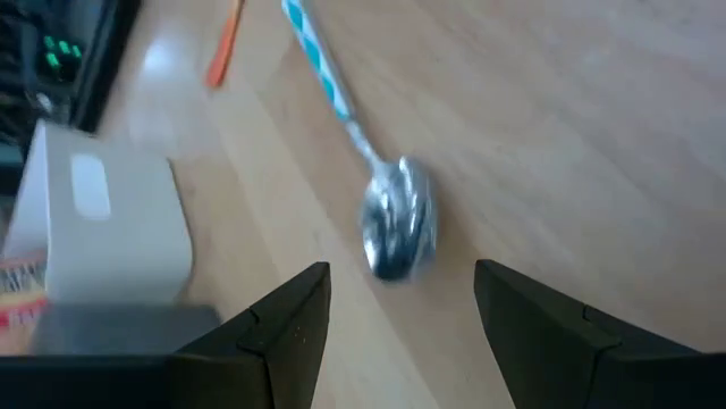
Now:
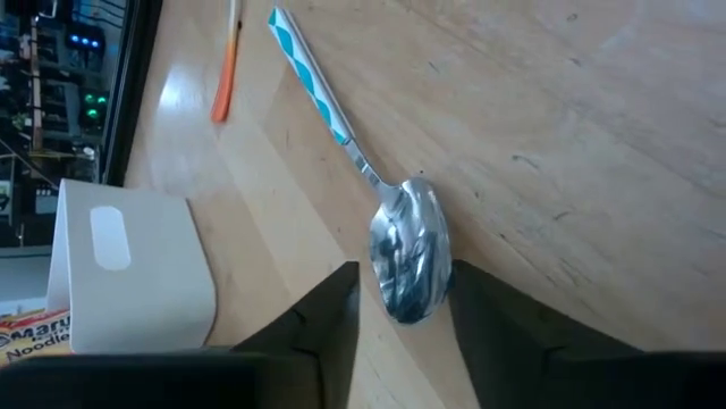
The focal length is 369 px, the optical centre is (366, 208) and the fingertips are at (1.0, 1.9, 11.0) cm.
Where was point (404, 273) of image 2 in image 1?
[394, 237]
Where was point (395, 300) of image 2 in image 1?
[384, 256]
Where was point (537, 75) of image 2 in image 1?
[526, 79]
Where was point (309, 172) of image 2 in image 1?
[304, 143]
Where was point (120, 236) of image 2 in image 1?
[101, 187]
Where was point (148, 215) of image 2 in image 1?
[129, 170]
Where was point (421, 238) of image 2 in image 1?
[413, 208]
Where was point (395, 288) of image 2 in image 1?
[384, 247]
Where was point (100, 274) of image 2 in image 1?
[79, 222]
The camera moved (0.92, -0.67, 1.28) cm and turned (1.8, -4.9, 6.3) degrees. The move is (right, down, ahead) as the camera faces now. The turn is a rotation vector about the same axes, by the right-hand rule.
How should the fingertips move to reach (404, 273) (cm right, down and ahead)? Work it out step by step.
In image 1: (394, 237)
Lens distortion: small
With the camera's turn undone = (394, 237) rotated by (-1.8, 4.9, -6.3) degrees = (430, 244)
Shift in y = 244 - 273 = -29 px
Pixels from centre = 244 - 208 = 36 px
Depth = (focal length * move down - pixels from centre * move ahead) / shift = (369 * (-0.67) - 36 * 1.28) / (-29) = (-247.23 - 46.08) / (-29) = -293.31 / (-29) = 10.1 cm
Right of the camera = (x - centre x) * depth / focal length = (404 - 366) * 10.1 / 369 = 1.0 cm
Down from the camera = (y - centre y) * depth / focal length = (273 - 208) * 10.1 / 369 = 1.8 cm
From the fingertips = (right, down, depth) - fingertips = (1.0, 1.8, 10.1) - (1.0, 1.9, 11.0) = (0.0, -0.1, -0.9) cm
If I closed now, would that point be between the fingertips? yes
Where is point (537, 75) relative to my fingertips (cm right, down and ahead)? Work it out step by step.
In image 1: (526, 79)
Lens distortion: small
With the camera's turn undone = (526, 79) rotated by (-1.8, 4.9, -6.3) degrees = (548, 68)
Shift in x = 548 - 537 = 11 px
Pixels from centre = 548 - 366 = 182 px
Depth = (focal length * move right - pixels from centre * move ahead) / shift = (369 * 0.92 - 182 * 1.28) / 11 = (339.48 - 232.96) / 11 = 106.52 / 11 = 9.7 cm
Right of the camera = (x - centre x) * depth / focal length = (537 - 366) * 9.7 / 369 = 4.5 cm
Down from the camera = (y - centre y) * depth / focal length = (75 - 208) * 9.7 / 369 = -3.5 cm
From the fingertips = (right, down, depth) - fingertips = (4.5, -3.5, 9.7) - (1.0, 1.9, 11.0) = (3.5, -5.4, -1.3) cm
If I closed now, would that point be between the fingertips? no
